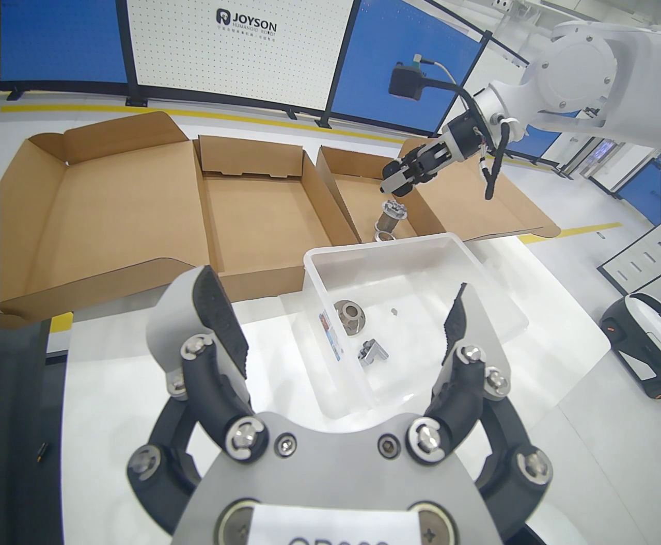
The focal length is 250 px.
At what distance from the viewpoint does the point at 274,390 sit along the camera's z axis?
0.978 ft

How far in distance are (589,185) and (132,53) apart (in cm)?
514.2

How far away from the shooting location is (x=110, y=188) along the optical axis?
1.212 feet

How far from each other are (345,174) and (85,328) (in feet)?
1.91

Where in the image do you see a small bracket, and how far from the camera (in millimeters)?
[372,353], 347 millimeters

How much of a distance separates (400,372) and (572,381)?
1.169 ft

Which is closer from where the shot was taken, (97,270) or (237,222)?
(97,270)

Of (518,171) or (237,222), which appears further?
(518,171)

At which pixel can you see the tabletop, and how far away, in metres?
(559, 335), 0.481 metres

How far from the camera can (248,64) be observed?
1.54 metres

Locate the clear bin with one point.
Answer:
[385,247]

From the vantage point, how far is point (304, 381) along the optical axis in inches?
12.34

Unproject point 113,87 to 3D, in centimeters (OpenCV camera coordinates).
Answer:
(-138.8, -122.9, 148.4)

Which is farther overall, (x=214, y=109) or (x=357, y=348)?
(x=214, y=109)

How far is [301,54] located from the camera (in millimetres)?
1583

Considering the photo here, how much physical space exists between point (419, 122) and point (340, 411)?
2.58 m

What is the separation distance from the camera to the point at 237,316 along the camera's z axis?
34.4 cm

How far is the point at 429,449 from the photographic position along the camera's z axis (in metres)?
0.06

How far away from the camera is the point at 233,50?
1.47m

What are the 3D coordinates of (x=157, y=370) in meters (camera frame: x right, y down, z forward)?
(-0.194, 0.112, 0.278)
